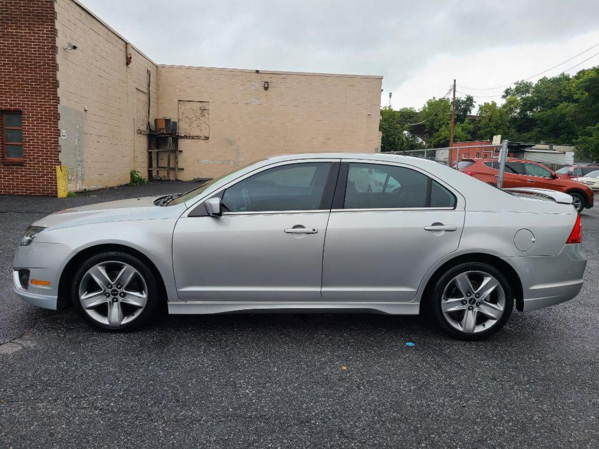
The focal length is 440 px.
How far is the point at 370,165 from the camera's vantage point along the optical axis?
12.6 feet

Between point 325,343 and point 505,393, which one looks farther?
point 325,343

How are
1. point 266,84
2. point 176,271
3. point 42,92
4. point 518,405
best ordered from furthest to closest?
point 266,84 → point 42,92 → point 176,271 → point 518,405

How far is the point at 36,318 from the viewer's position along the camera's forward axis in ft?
13.2

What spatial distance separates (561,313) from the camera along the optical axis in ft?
15.2

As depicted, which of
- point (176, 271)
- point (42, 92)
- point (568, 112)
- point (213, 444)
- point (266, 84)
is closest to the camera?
point (213, 444)

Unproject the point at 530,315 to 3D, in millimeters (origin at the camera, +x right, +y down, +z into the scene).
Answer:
(2372, 937, 4539)

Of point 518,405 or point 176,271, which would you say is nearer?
point 518,405

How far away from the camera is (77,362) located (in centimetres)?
321

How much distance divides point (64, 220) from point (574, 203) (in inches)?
588

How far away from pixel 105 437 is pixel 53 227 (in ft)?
6.57

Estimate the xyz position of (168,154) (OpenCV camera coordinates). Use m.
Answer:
(-6.66, -3.56, 22.45)

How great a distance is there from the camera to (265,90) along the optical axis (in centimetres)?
2266

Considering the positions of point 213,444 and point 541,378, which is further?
point 541,378

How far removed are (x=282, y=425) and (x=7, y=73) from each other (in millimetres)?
13739

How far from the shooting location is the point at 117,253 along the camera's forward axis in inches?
142

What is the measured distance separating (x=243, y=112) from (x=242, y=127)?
717 millimetres

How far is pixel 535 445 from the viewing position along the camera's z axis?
2430 millimetres

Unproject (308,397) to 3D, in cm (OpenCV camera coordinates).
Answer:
(6, 112, 286)

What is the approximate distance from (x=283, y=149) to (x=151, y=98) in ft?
22.7

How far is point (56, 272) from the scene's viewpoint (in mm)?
3607

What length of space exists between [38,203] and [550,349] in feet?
39.0

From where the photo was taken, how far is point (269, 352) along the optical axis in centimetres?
348
